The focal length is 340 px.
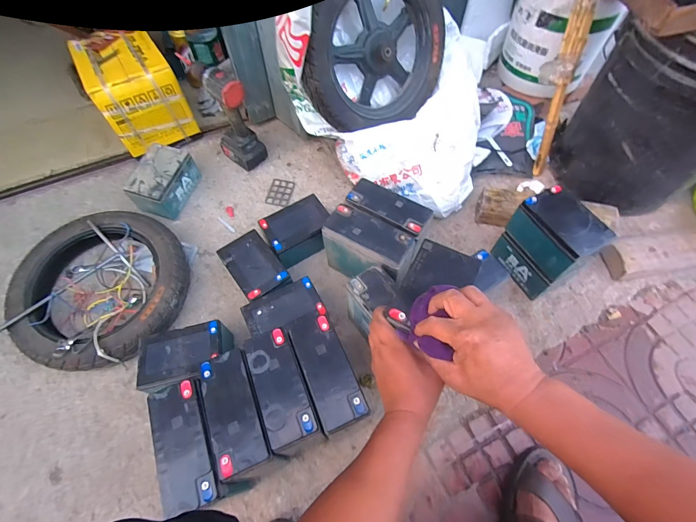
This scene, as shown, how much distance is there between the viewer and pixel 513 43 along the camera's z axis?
0.990 m

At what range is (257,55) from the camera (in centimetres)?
87.9

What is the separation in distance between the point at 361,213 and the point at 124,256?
0.573 m

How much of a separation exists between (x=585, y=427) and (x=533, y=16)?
103.1cm

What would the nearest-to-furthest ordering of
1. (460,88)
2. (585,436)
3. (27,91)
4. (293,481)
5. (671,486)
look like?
(671,486)
(585,436)
(293,481)
(460,88)
(27,91)

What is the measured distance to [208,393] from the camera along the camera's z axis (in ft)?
1.727

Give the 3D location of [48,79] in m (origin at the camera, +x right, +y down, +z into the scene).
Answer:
(-1.065, -0.647, 1.209)

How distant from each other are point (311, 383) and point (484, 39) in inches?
44.66

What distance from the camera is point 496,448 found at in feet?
2.184

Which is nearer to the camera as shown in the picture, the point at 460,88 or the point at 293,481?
the point at 293,481

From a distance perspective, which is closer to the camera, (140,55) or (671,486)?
(671,486)

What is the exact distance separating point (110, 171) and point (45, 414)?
0.631 m

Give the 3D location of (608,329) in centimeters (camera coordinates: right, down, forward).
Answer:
(60.3, 15.9, 78.7)

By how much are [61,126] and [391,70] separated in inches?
40.69

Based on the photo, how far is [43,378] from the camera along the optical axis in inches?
27.92

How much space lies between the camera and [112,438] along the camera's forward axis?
638 millimetres

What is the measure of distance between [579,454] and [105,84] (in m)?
1.107

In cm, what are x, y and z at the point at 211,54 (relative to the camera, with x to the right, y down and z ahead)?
(-40.8, -61.8, 101.8)

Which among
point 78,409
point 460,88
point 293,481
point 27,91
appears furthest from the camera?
point 27,91

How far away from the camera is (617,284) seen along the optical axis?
0.811m

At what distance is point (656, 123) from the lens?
2.218 feet

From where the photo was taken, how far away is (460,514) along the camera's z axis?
0.617 metres
